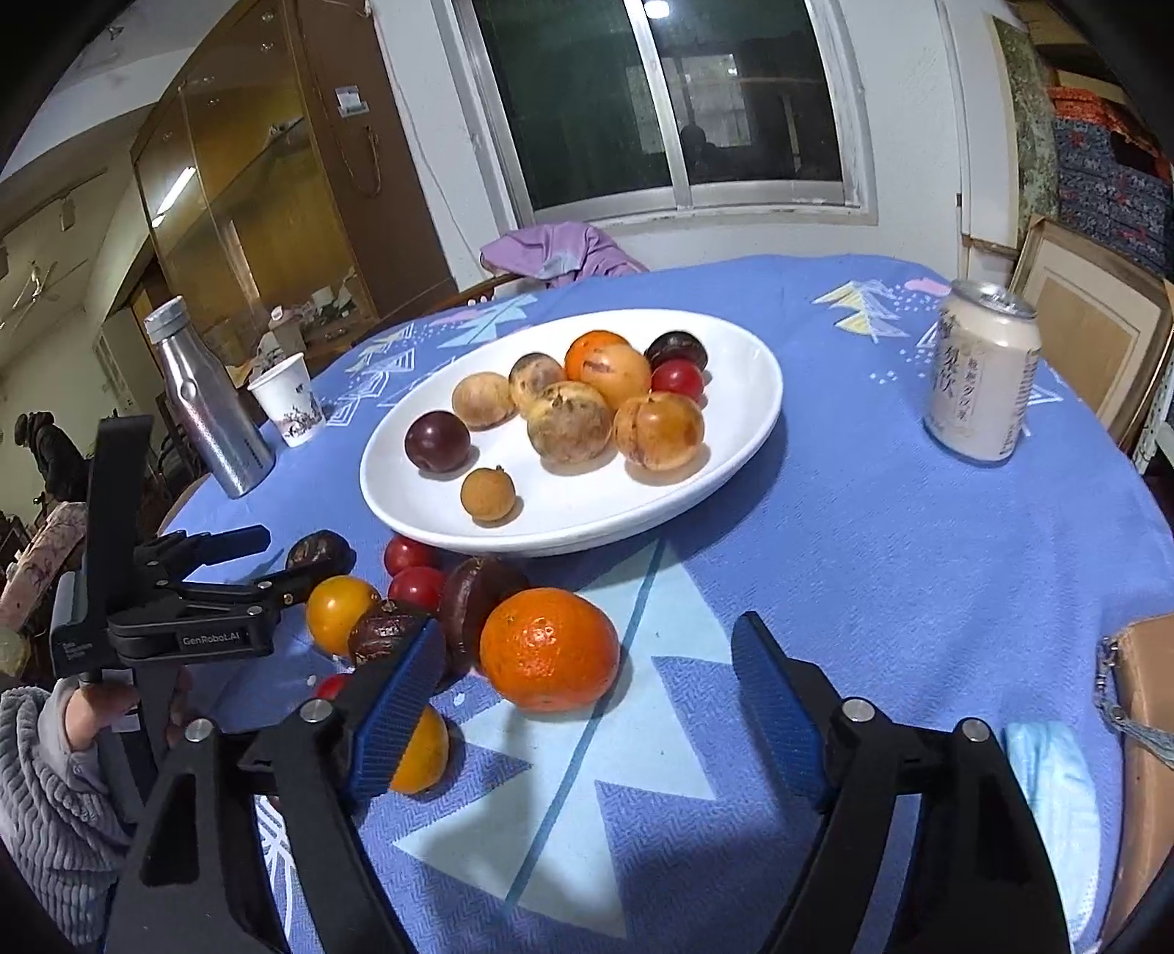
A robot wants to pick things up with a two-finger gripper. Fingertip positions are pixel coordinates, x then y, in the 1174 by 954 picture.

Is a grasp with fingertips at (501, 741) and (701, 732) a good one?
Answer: No

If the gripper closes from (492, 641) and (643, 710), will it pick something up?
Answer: No

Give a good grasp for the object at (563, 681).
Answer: [[464, 695], [671, 666]]

